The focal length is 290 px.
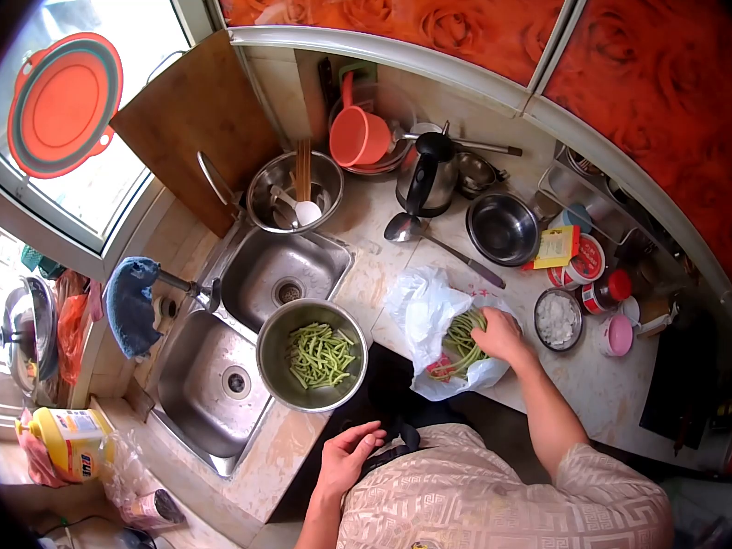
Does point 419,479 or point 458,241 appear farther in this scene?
point 458,241

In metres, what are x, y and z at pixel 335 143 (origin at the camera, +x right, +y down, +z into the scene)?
(-0.081, -0.337, 0.676)

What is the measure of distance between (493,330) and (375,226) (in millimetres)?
392

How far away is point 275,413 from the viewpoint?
586 mm

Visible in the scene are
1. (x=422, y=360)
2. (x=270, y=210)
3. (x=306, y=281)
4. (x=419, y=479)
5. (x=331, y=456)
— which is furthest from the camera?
(x=306, y=281)

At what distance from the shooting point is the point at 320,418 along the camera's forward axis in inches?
22.82

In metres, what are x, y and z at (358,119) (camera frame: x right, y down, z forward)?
(-0.022, -0.360, 0.594)

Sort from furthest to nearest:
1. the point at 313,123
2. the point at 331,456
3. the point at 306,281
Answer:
the point at 306,281 > the point at 313,123 > the point at 331,456

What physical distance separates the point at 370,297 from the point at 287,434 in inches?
15.11

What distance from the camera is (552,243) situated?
1.878ft

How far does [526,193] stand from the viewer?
0.679 meters

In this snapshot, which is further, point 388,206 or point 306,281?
point 306,281

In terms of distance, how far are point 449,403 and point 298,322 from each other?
579 mm

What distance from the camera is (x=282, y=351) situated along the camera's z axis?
60.9 cm

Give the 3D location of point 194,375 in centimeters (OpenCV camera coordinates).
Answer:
(-59.1, 34.2, 80.1)

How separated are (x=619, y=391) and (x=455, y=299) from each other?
582mm

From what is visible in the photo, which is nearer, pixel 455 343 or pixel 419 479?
pixel 419 479

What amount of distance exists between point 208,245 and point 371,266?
483 mm

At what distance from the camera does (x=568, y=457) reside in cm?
24.8

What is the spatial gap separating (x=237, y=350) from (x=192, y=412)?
296 millimetres

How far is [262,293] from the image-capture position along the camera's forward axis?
0.841 metres

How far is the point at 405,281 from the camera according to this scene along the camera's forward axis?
570 millimetres

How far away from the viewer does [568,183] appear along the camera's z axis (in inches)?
18.66
